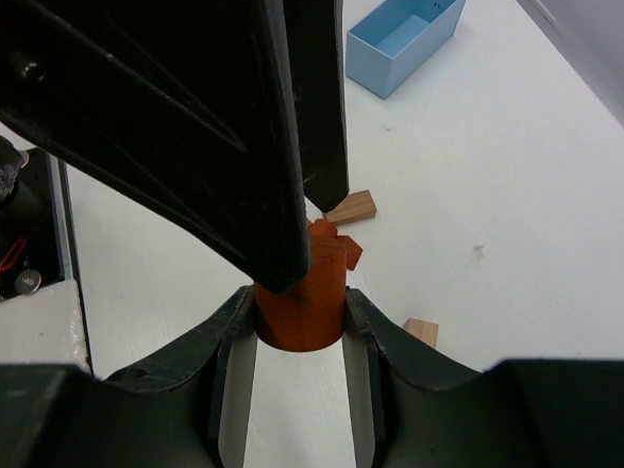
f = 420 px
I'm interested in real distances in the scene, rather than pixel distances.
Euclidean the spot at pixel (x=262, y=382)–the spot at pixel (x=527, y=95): 50 centimeters
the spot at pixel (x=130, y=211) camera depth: 50 centimeters
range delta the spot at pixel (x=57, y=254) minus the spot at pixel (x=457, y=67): -12 centimeters
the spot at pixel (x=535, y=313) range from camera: 45 centimeters
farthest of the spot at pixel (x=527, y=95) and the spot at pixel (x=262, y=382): The spot at pixel (x=527, y=95)
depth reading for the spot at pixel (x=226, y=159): 9 centimeters
